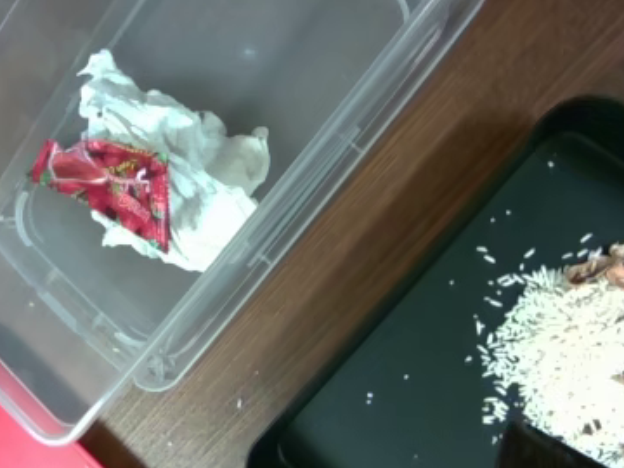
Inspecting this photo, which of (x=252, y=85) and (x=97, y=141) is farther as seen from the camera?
(x=252, y=85)

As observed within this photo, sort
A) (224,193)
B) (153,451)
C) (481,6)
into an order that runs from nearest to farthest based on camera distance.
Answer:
(224,193)
(481,6)
(153,451)

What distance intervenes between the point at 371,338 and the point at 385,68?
16.0cm

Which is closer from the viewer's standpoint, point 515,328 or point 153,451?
point 515,328

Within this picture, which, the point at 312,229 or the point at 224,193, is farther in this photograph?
the point at 312,229

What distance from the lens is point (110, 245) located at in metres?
0.337

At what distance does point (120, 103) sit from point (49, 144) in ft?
0.240

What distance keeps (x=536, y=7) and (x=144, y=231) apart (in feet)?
0.796

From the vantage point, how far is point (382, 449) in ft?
1.089

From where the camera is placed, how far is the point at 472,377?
0.323m

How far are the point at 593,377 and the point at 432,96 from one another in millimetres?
169

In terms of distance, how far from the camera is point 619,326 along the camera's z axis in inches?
12.10

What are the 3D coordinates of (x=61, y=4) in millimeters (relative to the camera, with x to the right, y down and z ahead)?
(-147, -135, 313)

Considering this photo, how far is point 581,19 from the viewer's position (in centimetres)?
31.6

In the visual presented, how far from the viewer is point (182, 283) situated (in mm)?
350

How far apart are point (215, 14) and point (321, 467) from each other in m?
0.284

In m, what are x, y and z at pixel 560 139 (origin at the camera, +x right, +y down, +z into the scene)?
(0.127, -0.049, 0.316)

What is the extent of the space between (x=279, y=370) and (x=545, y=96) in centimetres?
21.2

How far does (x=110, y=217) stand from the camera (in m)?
0.325

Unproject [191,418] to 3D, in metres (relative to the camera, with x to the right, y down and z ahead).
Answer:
(-0.078, 0.119, 0.354)

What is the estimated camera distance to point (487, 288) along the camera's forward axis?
0.322 meters

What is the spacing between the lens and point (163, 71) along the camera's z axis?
0.352 metres

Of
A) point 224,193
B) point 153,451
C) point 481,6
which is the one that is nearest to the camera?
point 224,193
